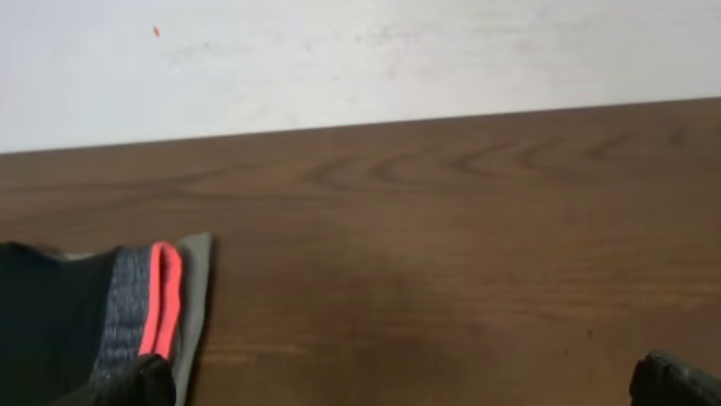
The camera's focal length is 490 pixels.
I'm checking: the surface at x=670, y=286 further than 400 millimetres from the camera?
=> yes
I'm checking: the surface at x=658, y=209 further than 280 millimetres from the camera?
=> yes
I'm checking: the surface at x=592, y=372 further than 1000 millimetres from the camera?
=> no
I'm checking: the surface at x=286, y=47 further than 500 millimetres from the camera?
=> yes
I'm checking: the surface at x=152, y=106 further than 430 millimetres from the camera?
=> yes
